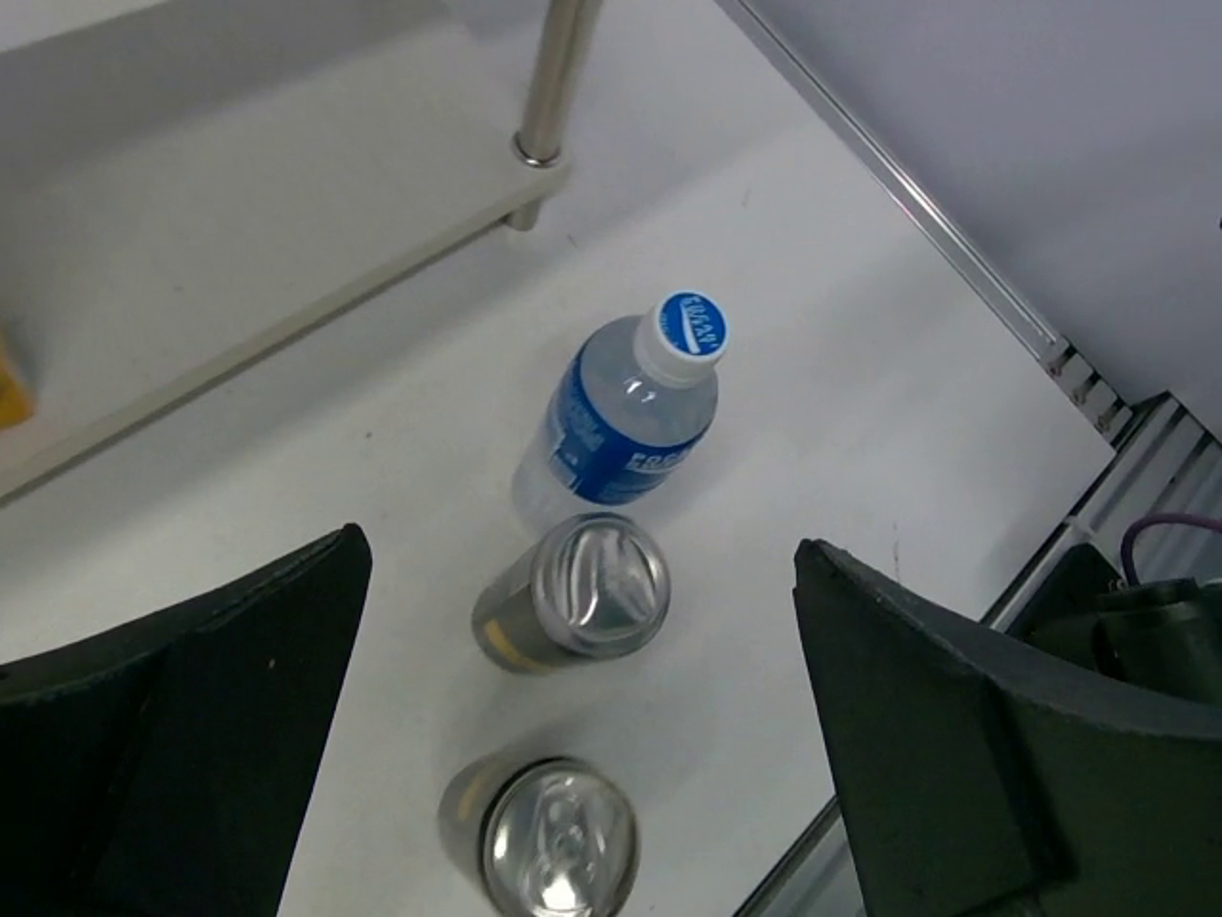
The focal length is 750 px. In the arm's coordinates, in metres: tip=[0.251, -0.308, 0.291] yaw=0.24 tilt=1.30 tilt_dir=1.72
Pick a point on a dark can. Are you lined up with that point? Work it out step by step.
Dark can: pixel (583, 597)
Spot straight below the gripper: (446, 693)
Offset right in the picture ≈ 0.034 m
Offset up in the picture ≈ 0.022 m
Picture right, in the arm's axes = (cos(yaw), sin(yaw)) = (cos(0.24), sin(0.24)) = (0.971, 0.238)
Picture up, in the arm's axes = (-sin(yaw), cos(yaw)) = (-0.238, 0.971)
Move = offset right × picture right + offset up × picture up = 0.034 × (0.971, 0.238) + 0.022 × (-0.238, 0.971) = (0.028, 0.029) m
Goal = tip + move = (0.251, -0.308) + (0.028, 0.029) = (0.279, -0.279) m
Length of the move = √(0.028² + 0.029²) = 0.040 m
Lined up (within 0.02 m)? 0.040 ≥ 0.02, so no
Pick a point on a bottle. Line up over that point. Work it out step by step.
Bottle: pixel (634, 402)
Spot straight below the gripper: (446, 693)
Offset right in the picture ≈ 0.046 m
Offset up in the picture ≈ 0.090 m
Picture right, in the arm's axes = (cos(yaw), sin(yaw)) = (cos(0.24), sin(0.24)) = (0.971, 0.238)
Picture up, in the arm's axes = (-sin(yaw), cos(yaw)) = (-0.238, 0.971)
Move = offset right × picture right + offset up × picture up = 0.046 × (0.971, 0.238) + 0.090 × (-0.238, 0.971) = (0.023, 0.098) m
Goal = tip + move = (0.251, -0.308) + (0.023, 0.098) = (0.274, -0.210) m
Length of the move = √(0.023² + 0.098²) = 0.101 m
Lined up to begin with (within 0.02 m)? 0.101 ≥ 0.02, so no
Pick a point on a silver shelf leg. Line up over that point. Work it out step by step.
Silver shelf leg: pixel (566, 65)
Spot straight below the gripper: (446, 693)
Offset right in the picture ≈ 0.018 m
Offset up in the picture ≈ 0.293 m
Picture right, in the arm's axes = (cos(yaw), sin(yaw)) = (cos(0.24), sin(0.24)) = (0.971, 0.238)
Picture up, in the arm's axes = (-sin(yaw), cos(yaw)) = (-0.238, 0.971)
Move = offset right × picture right + offset up × picture up = 0.018 × (0.971, 0.238) + 0.293 × (-0.238, 0.971) = (-0.052, 0.289) m
Goal = tip + move = (0.251, -0.308) + (-0.052, 0.289) = (0.199, -0.019) m
Length of the move = √((-0.052)² + 0.289²) = 0.294 m
Lined up to begin with (within 0.02 m)? 0.294 ≥ 0.02, so no
